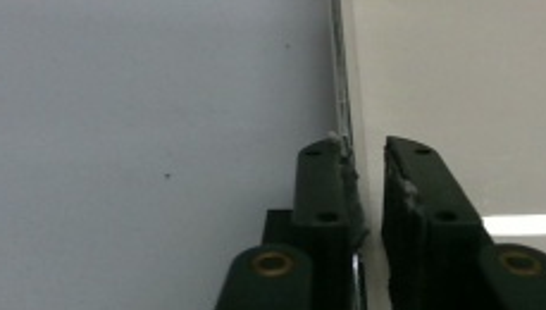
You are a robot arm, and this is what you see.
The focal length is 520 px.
So how far away from us is the spot at (175,299) in this picture?
The range from the camera to the spot at (175,299) is 4.3 inches.
the depth at the spot at (497,163)?
The photo places the spot at (497,163) at a depth of 4.8 inches.
please estimate depth for the spot at (44,106)
The estimated depth of the spot at (44,106) from the camera is 4.9 inches.
Please determine how far apart the spot at (399,132) and the spot at (497,163) are.
Taking depth into account, the spot at (399,132) and the spot at (497,163) are 1.0 inches apart.
Is the spot at (175,158) more remote from the camera than the spot at (282,273)? True or false?
true
Depth reading at the spot at (439,196)?
The spot at (439,196) lies at roughly 3.1 inches from the camera.
Depth of the spot at (399,132) from the viewer?
From the lens, the spot at (399,132) is about 4.9 inches away.
